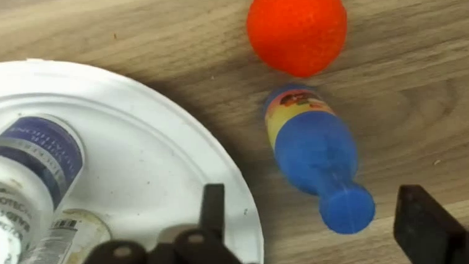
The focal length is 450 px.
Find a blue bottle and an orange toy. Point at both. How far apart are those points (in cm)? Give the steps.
Blue bottle: pixel (318, 151), depth ~ 16.8 cm
Orange toy: pixel (296, 26), depth ~ 18.7 cm
Offset in the image plane ~ 5.2 cm
Depth offset = 18.7 - 16.8 = 1.9 cm
Distance = sqrt(offset in the image plane**2 + depth offset**2) = sqrt(5.2**2 + 1.9**2) = 5.5 cm
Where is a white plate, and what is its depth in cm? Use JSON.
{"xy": [141, 144], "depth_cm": 24.4}
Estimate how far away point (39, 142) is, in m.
0.207
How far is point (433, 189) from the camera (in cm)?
26.7
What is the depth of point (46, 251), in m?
0.218
